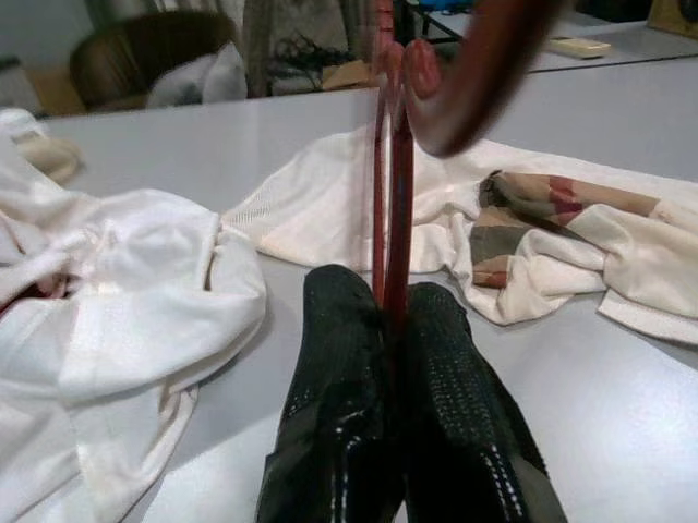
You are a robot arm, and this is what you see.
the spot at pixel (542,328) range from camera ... 0.265 meters
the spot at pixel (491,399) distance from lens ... 0.061 meters
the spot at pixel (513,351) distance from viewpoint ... 0.252 meters
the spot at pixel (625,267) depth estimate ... 0.282 meters
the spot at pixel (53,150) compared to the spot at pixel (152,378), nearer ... the spot at pixel (152,378)
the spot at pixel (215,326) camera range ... 0.218 meters
